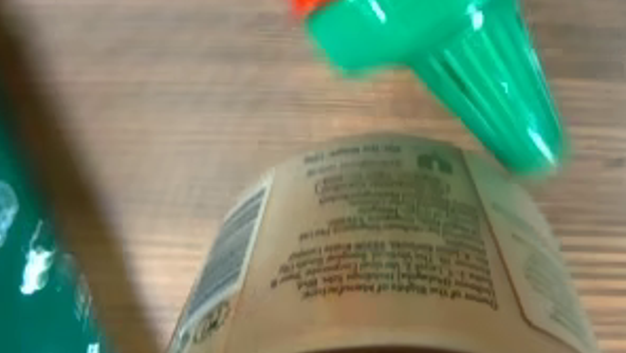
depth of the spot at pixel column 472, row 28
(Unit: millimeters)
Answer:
101
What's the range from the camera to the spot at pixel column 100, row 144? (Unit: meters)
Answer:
0.189
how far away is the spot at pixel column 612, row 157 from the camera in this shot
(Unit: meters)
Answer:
0.177
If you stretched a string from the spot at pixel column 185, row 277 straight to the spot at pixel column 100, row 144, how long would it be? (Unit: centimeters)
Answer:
4.8
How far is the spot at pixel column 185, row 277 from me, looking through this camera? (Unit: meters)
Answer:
0.210
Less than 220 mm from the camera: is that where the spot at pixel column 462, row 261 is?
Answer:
yes
